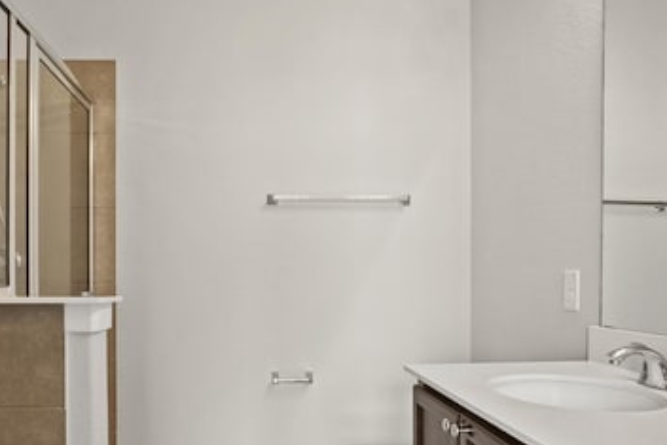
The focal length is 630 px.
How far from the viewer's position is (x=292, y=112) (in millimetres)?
2832

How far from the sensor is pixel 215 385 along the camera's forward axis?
106 inches

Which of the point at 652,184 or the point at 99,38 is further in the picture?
the point at 99,38

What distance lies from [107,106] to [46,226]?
72 centimetres

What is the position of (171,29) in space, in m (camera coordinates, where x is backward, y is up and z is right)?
(-2.79, 0.83, -0.71)

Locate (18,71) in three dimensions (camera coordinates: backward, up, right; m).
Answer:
(-2.05, 0.49, -1.03)

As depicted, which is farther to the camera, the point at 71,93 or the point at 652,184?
the point at 71,93

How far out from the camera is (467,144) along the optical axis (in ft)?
9.60

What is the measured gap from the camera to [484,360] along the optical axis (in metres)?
2.71

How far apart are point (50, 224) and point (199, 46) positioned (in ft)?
3.44

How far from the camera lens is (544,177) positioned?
7.32 ft

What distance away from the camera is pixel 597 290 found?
190 centimetres

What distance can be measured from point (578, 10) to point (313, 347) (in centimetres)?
163

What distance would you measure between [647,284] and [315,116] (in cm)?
158

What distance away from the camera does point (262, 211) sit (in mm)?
2785

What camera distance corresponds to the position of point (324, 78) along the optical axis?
286 centimetres

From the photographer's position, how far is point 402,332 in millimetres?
2835

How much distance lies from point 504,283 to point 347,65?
1.17 meters

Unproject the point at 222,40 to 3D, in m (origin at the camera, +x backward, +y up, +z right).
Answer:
(-2.81, 0.78, -0.49)

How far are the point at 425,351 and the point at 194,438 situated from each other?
3.59 ft

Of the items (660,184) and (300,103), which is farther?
(300,103)
